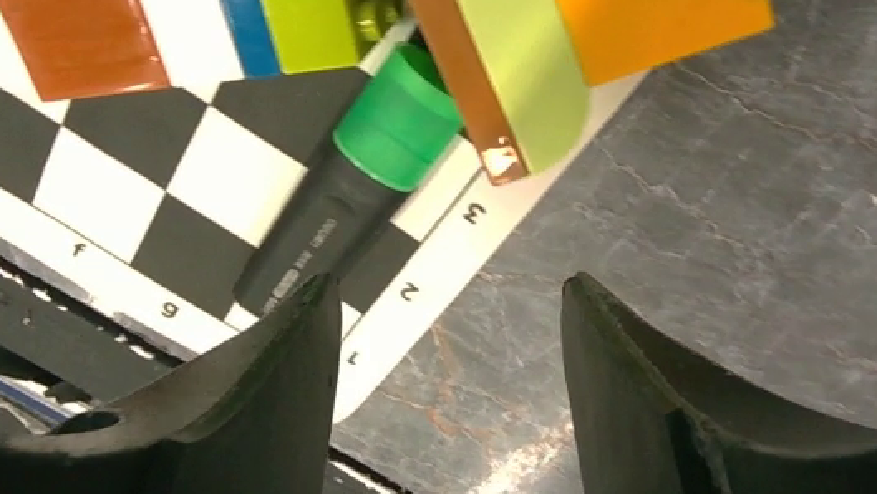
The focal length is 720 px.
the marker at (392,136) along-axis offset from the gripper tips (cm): 4.8
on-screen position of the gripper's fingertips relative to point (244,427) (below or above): above
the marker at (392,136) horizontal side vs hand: left
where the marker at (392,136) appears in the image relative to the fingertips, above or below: above
